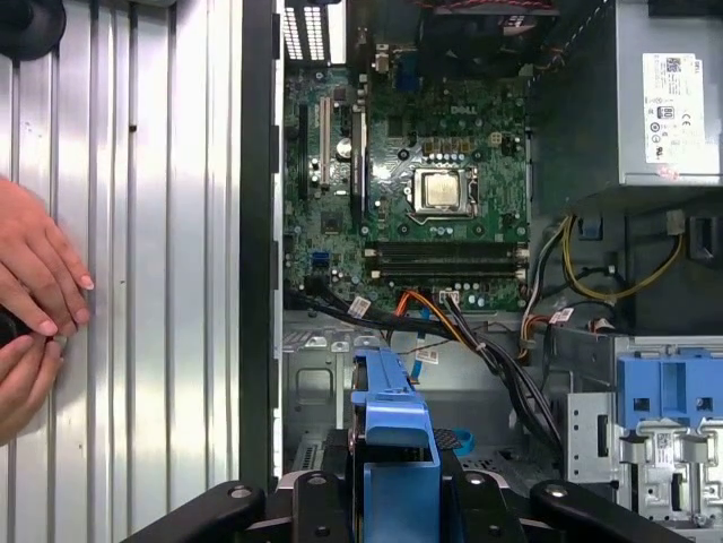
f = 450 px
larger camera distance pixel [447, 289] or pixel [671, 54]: pixel [447, 289]
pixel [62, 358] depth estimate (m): 0.453
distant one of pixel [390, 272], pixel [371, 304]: pixel [390, 272]
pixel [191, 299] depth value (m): 0.460
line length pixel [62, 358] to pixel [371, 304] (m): 0.329
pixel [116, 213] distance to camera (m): 0.460
